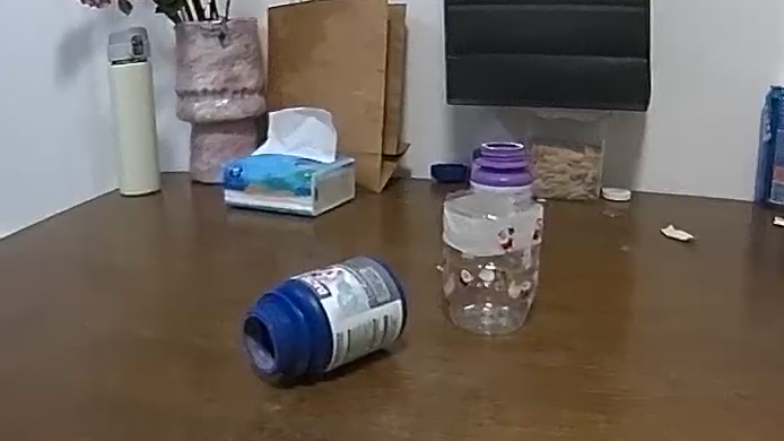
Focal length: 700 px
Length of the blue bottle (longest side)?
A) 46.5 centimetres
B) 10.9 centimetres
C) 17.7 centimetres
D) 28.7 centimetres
B
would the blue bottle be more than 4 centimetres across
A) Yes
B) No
A
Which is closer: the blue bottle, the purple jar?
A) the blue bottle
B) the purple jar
A
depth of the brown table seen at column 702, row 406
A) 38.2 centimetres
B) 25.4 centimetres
A
